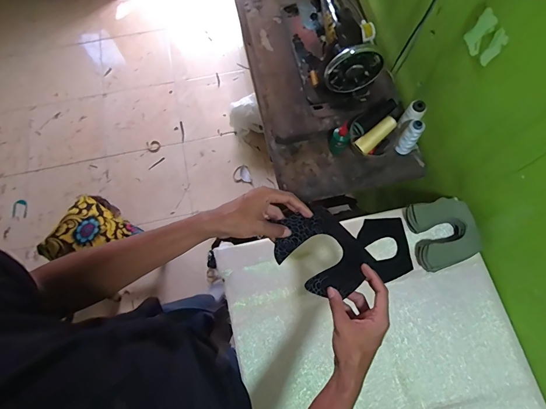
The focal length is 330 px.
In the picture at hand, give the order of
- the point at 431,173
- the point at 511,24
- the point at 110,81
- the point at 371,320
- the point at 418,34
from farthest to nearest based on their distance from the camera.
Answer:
the point at 110,81
the point at 431,173
the point at 418,34
the point at 511,24
the point at 371,320

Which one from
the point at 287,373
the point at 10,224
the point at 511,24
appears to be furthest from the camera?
the point at 10,224

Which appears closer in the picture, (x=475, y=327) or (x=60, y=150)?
(x=475, y=327)

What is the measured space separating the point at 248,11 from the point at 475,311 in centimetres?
105.0

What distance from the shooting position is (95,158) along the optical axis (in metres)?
1.705

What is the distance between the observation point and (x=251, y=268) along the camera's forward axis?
78.8 centimetres

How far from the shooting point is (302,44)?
100.0cm

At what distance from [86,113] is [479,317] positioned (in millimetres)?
1959

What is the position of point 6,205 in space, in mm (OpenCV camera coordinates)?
(-1278, 4, 1594)

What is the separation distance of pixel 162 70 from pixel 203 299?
1.531 meters

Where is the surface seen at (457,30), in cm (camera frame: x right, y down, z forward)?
(40.3, -38.1, 72.4)

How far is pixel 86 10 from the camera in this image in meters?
2.108

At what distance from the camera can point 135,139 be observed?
1773 mm

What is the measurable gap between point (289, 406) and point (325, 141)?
25.25 inches

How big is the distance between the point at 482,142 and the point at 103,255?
76.3 cm

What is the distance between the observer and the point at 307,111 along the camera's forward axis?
92.6 centimetres

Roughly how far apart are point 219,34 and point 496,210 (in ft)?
6.289

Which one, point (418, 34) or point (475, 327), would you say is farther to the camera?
point (418, 34)

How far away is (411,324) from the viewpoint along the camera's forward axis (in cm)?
74.7

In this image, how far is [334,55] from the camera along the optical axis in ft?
2.405

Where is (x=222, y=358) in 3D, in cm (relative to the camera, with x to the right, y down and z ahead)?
(-8.1, 24.7, 53.2)

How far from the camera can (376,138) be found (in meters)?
0.848

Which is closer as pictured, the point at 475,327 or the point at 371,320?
the point at 371,320
